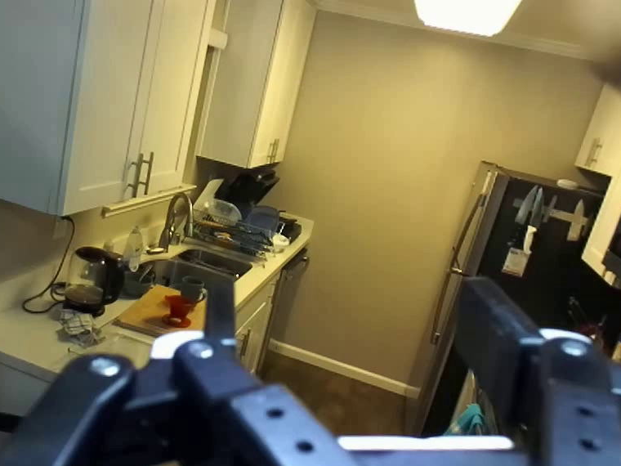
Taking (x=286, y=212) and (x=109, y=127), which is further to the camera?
(x=286, y=212)

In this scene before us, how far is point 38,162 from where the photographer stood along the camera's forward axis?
161.1cm

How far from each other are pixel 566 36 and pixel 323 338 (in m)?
2.496

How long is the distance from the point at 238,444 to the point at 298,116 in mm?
4224

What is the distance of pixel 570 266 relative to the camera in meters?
3.280

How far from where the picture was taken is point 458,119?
4038mm

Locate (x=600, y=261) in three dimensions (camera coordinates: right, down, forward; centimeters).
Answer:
(126.6, 12.8, 279.9)

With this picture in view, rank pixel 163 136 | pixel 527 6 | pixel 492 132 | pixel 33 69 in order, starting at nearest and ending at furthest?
1. pixel 33 69
2. pixel 163 136
3. pixel 527 6
4. pixel 492 132

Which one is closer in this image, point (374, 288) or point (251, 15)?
point (251, 15)

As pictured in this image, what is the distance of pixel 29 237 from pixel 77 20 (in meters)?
0.865

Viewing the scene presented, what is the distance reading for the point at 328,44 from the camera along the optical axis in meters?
4.093

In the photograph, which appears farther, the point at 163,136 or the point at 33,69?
the point at 163,136

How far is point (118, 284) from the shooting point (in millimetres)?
2285

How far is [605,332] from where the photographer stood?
3082mm

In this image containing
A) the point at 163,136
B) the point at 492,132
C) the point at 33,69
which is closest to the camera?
the point at 33,69

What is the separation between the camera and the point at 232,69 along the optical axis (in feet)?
11.202

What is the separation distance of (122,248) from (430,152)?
2.248 m

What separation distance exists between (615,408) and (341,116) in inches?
163.66

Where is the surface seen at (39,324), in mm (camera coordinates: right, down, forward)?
(-936, 314, 1976)

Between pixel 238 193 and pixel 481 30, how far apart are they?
162.5 centimetres

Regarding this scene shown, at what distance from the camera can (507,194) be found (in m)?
3.295

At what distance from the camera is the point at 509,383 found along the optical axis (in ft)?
0.431

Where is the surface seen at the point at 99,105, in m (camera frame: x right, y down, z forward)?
(-0.606, -0.368, 1.680)
